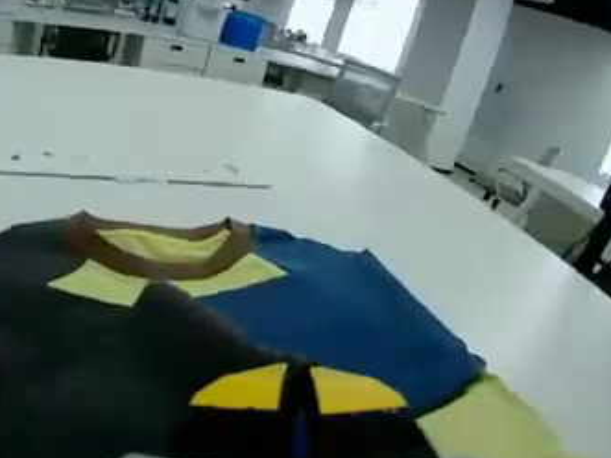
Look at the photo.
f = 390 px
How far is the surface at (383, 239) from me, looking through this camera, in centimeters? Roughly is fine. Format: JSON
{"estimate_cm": 39}
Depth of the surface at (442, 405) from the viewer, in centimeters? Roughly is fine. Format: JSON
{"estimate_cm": 21}
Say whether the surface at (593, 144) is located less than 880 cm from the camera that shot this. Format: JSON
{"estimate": true}
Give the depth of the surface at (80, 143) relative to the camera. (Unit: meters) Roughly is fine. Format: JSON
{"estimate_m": 0.36}
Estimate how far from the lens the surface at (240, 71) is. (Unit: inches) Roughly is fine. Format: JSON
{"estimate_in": 89}
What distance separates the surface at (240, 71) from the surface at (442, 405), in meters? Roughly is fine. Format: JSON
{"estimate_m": 2.37}
